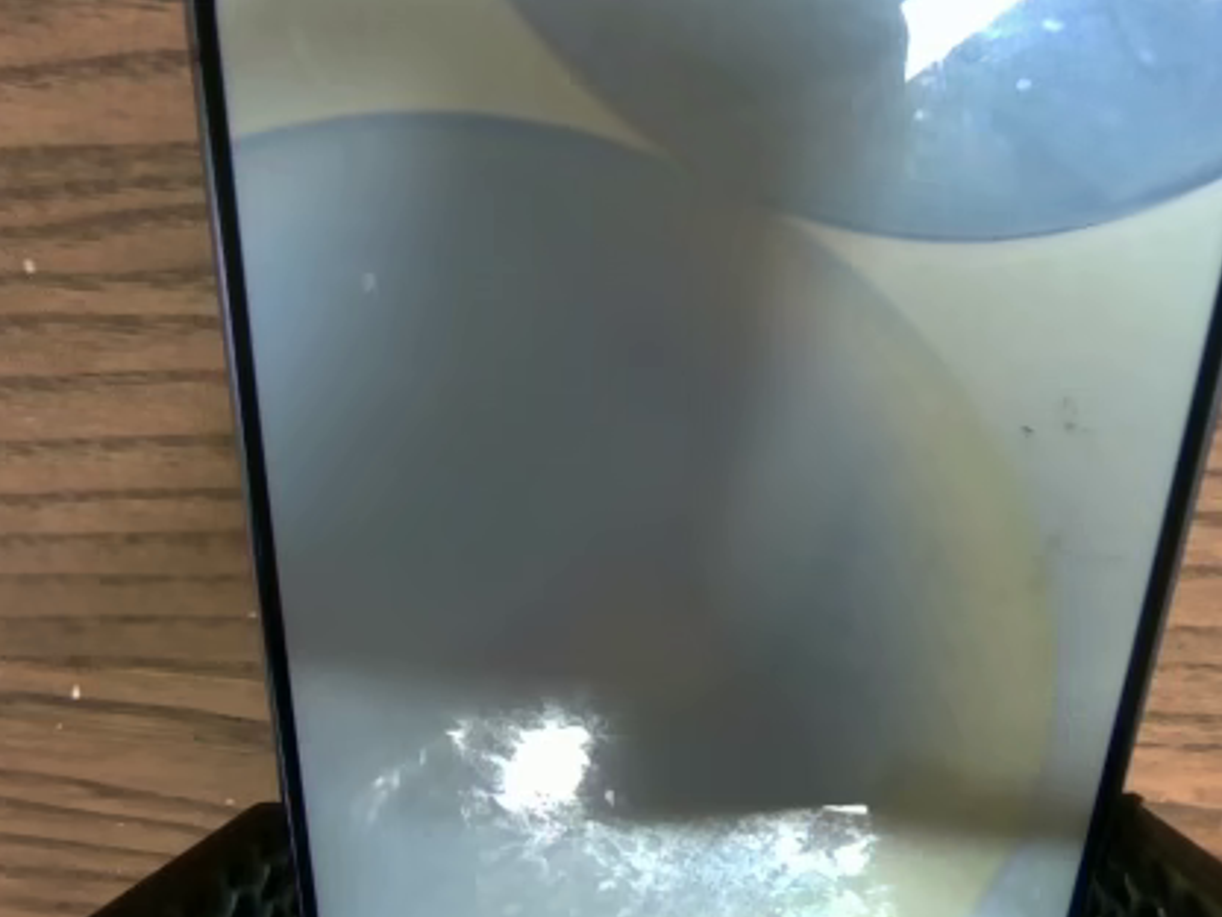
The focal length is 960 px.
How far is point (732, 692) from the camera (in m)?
0.078
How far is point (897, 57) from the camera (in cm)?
6.1
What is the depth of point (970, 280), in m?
0.066
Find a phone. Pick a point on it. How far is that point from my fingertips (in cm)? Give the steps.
Where the fingertips would meet: at (656, 860), depth: about 9.5 cm
Phone: at (732, 283), depth: about 6.7 cm
Forward = object depth - fingertip depth = 6.7 - 9.5 = -2.8 cm
Right of the fingertips: about 0.6 cm
Down from the fingertips: about -5.0 cm
Straight-line distance = sqrt(forward^2 + right^2 + down^2) = sqrt((-2.8)^2 + 0.6^2 + (-5.0)^2) = 5.8 cm
